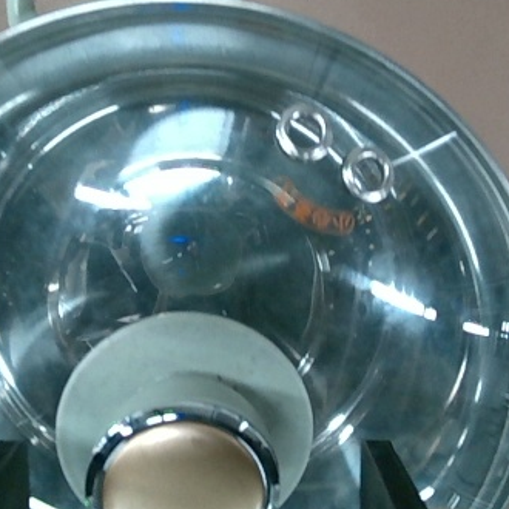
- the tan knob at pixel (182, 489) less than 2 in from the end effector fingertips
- yes
